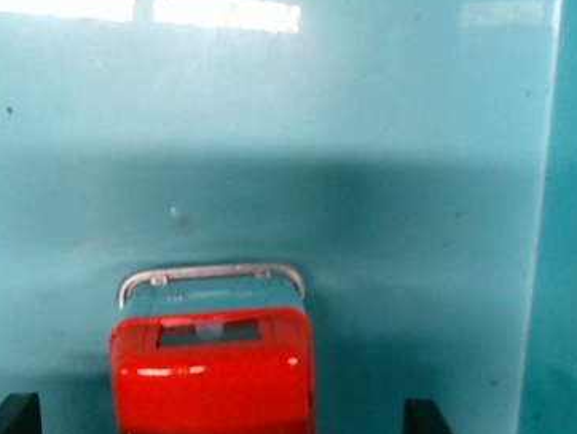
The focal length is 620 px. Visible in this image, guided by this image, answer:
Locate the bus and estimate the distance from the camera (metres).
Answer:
(215,418), 0.138 metres

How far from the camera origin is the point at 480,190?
0.190 meters

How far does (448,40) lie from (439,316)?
0.277 feet

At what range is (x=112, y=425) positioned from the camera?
0.191m

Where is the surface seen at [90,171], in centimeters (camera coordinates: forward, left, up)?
(17.7, 5.8, 1.3)

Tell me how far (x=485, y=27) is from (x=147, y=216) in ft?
0.373

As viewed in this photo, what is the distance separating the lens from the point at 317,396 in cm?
19.7

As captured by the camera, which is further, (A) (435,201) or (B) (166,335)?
(A) (435,201)

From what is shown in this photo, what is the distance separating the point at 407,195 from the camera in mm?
188

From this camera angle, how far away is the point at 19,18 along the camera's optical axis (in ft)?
0.546

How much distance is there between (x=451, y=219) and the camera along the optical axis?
0.191 m

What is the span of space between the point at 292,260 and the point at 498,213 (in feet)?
0.214

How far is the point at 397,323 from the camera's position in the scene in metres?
0.195

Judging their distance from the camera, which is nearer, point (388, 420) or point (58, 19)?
point (58, 19)

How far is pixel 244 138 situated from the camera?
179mm

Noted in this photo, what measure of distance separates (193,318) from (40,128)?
0.237 feet

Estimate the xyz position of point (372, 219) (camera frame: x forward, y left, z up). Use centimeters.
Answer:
(18.8, -2.5, -0.1)
